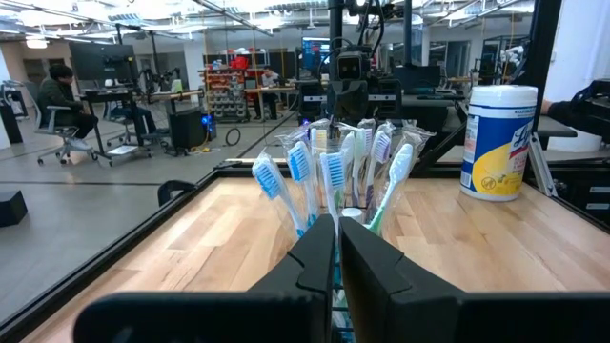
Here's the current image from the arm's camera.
Between the spot at pixel x=401, y=228 and the spot at pixel x=370, y=259, how far is it, in cm?
54
Between the spot at pixel x=536, y=251 and the spot at pixel x=542, y=233, how far is it, in cm?
7
Between the spot at pixel x=534, y=284 and the spot at pixel x=267, y=231, how far is it, in cm?
42
Let me know the depth of the spot at pixel x=370, y=259. Answer in cm.
7
